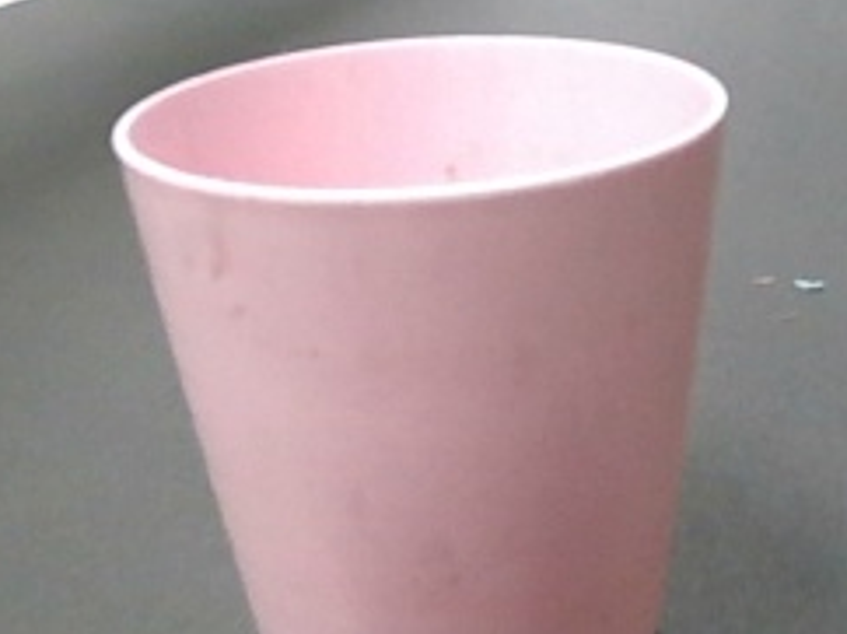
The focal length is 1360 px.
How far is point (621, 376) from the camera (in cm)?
15.6
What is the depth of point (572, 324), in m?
0.147
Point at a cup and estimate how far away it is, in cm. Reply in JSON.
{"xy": [428, 387], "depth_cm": 14.6}
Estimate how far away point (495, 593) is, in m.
0.163
